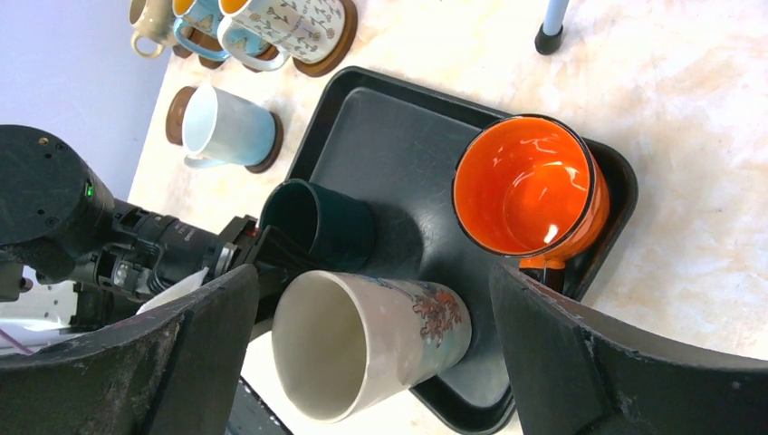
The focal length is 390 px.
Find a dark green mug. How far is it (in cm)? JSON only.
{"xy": [321, 217], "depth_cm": 33.9}
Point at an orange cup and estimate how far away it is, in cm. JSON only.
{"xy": [529, 180], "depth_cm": 31.1}
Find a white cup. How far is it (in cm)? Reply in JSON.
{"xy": [371, 333], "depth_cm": 22.2}
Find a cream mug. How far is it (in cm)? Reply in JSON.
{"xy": [153, 20], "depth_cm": 68.1}
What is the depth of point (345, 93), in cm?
46.3
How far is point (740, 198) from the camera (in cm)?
23.9
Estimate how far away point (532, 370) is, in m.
0.108
